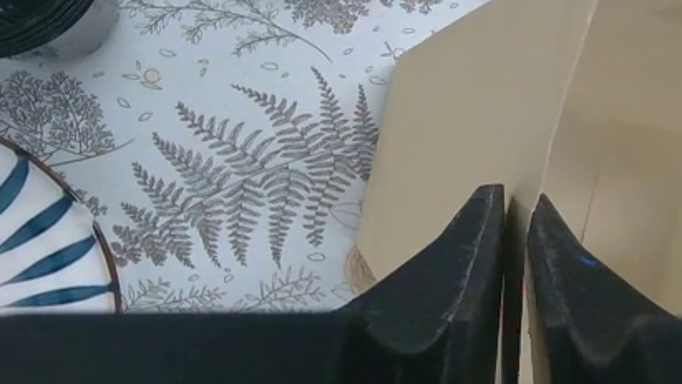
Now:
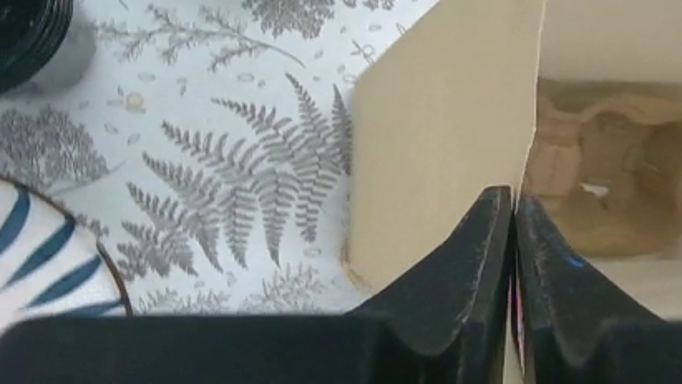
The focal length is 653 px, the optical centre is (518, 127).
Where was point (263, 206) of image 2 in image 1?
[270, 203]
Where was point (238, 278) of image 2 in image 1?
[235, 275]
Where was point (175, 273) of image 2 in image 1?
[170, 263]
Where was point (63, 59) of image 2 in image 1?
[86, 25]
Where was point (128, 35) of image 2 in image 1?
[154, 8]
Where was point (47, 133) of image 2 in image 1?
[56, 100]
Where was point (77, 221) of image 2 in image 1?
[75, 197]
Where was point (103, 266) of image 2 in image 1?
[97, 247]
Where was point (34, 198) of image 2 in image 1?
[33, 167]
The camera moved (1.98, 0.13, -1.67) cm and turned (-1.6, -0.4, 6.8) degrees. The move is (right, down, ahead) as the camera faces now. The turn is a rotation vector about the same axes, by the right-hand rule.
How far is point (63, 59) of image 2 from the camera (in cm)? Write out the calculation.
Match in image 1: (86, 25)
Lens distortion: small
Without the rotation = (86, 25) rotated by (1.6, 0.4, -6.8) degrees = (81, 58)
Disparity in x = 81 - 63 = 18 px
Pixels from centre = 81 - 518 = -437 px
Depth = (focal length * move right - pixels from centre * move ahead) / disparity = (653 * 1.98 - (-437) * (-1.67)) / 18 = (1292.94 - 729.79) / 18 = 563.15 / 18 = 31.3 cm
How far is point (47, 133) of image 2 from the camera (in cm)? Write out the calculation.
Match in image 1: (56, 100)
Lens distortion: too large to triangulate
Depth by eye ≈ 34.2 cm
